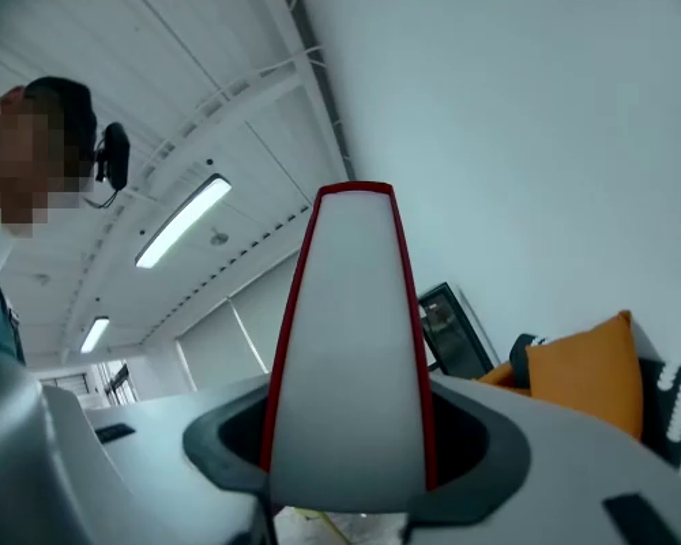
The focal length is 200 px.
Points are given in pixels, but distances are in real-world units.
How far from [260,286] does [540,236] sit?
10.338ft

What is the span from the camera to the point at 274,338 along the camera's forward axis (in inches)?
114.16

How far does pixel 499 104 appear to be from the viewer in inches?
13.11

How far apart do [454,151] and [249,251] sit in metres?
2.898

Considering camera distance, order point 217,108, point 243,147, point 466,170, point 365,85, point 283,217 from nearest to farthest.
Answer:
point 466,170
point 365,85
point 217,108
point 243,147
point 283,217

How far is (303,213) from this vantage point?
2833 mm

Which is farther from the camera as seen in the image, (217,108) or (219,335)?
(219,335)

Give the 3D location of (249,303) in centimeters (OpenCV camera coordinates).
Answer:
(-139.6, 46.7, 303.1)

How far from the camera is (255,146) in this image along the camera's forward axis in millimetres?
1520

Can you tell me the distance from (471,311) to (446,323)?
0.772 ft

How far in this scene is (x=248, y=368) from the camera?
2.924m

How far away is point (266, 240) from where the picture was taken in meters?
2.902

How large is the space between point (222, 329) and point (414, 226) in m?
3.208

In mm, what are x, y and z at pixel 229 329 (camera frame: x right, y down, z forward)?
(-1790, 899, 3055)

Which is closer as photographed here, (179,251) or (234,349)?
(179,251)

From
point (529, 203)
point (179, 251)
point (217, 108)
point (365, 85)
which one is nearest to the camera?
point (529, 203)

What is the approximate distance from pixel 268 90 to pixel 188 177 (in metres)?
0.940

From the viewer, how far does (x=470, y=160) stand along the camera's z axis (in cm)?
57.9

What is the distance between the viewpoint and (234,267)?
296.1 cm

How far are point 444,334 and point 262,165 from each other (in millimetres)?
2142

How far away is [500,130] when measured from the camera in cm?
38.6

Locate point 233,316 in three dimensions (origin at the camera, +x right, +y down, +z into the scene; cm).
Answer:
(-170.5, 69.7, 306.2)

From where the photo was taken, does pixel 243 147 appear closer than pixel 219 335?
Yes
